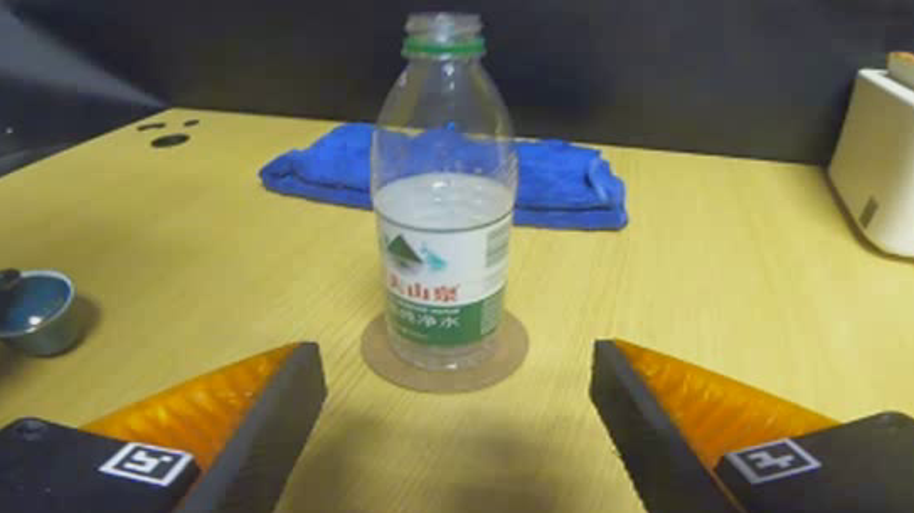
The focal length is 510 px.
the move from the towel at (569,194) to the bottle at (443,135) in camera left/right, up/down, forward/back? [meters] Count left and up and forward as positive. Return JSON.
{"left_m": 0.103, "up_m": 0.030, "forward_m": -0.235}

Camera directions only: what left/right, up/down and forward/back move takes the bottle at (443,135) to the coaster at (480,370)? [meters] Count left and up and forward as positive. Return JSON.
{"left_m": -0.018, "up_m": -0.137, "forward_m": 0.060}

Is the bottle narrow enough for a parallel gripper with a 0.1 metres stroke? Return JSON.
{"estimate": true}

